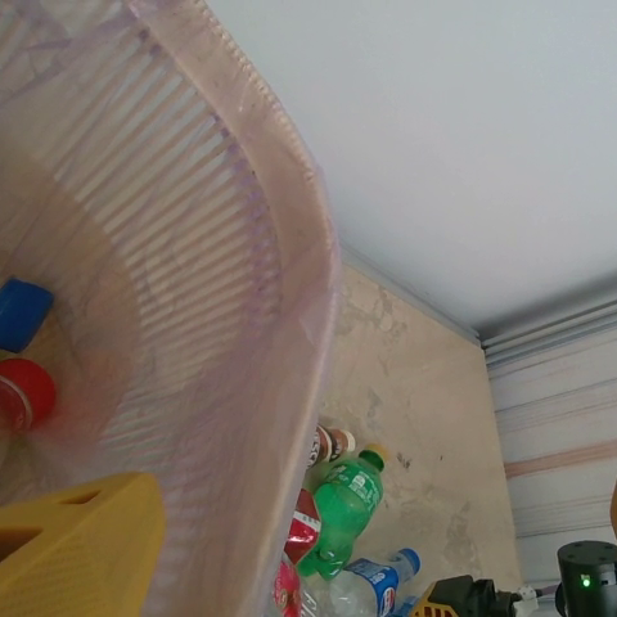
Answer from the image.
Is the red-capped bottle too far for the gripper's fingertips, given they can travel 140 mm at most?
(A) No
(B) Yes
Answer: (B)
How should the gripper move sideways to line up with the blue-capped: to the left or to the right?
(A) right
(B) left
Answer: (B)
